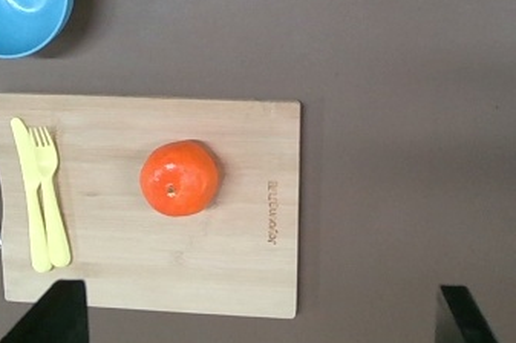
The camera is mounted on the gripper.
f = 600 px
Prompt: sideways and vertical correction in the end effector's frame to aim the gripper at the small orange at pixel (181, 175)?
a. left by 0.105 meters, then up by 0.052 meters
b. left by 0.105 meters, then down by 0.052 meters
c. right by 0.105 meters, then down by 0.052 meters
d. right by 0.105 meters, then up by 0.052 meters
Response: b.

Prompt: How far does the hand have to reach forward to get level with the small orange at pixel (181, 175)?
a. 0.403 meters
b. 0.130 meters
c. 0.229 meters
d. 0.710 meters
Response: a.

